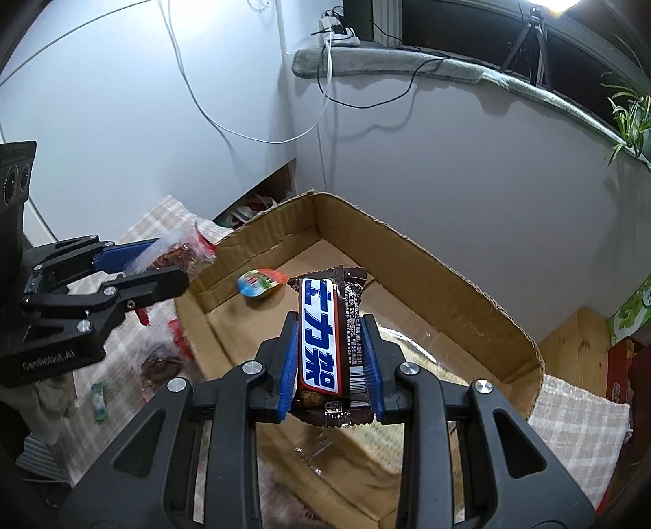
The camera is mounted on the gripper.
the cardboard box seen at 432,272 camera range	185 mm
